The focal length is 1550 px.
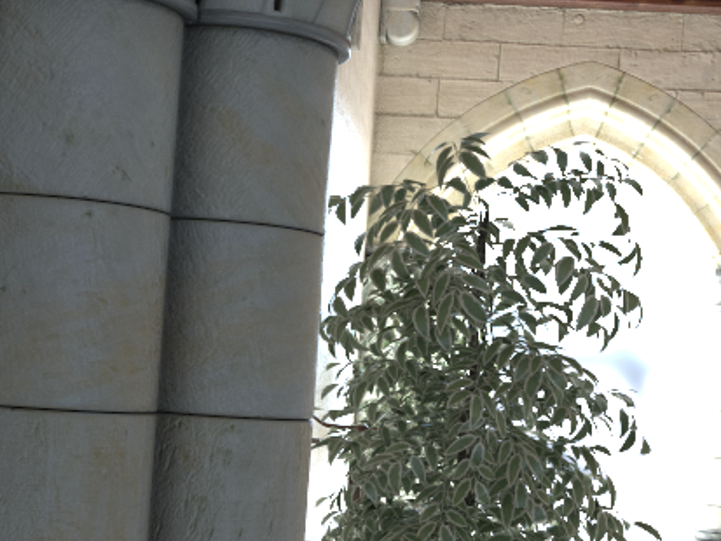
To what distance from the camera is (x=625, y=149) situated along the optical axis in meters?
7.62

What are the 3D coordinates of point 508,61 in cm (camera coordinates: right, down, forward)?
(72, -100, 754)

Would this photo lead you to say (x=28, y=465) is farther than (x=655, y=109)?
No

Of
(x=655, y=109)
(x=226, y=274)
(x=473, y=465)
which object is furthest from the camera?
(x=655, y=109)

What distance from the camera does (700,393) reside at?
30.2 ft

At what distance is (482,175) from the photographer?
9.57 ft

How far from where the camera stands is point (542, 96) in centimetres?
752

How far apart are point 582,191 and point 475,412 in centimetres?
52

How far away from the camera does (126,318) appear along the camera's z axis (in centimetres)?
172

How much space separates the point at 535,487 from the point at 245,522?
4.65ft

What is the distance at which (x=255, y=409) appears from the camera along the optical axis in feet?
6.03

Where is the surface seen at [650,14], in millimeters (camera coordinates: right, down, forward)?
(1389, -1221, 7502)

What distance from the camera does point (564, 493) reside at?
315 cm

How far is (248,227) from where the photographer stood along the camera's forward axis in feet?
6.05

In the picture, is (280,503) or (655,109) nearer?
(280,503)

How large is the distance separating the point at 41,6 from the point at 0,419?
45 centimetres

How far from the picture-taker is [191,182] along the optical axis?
184 cm

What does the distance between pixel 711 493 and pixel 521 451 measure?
484cm

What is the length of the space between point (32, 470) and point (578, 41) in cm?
616

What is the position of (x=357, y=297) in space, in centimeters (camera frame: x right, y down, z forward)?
(-2, 13, 718)

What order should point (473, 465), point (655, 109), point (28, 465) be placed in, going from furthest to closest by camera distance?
point (655, 109) > point (473, 465) > point (28, 465)

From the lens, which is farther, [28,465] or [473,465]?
[473,465]

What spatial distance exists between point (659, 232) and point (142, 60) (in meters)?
7.81
